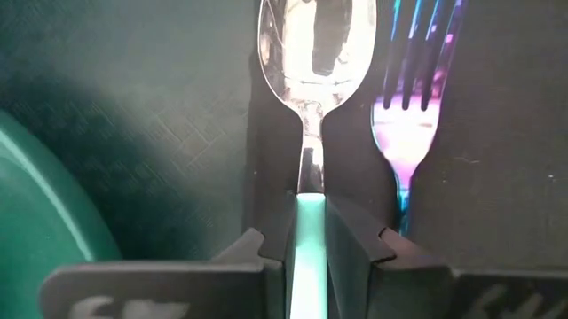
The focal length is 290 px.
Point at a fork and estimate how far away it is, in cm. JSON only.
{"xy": [405, 111], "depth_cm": 9.8}
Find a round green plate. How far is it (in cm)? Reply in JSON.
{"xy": [54, 230], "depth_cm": 11.3}
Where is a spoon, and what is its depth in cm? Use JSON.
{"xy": [316, 34], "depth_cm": 9.0}
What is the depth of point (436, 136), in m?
0.10
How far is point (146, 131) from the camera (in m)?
0.12
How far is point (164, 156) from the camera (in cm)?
11.5
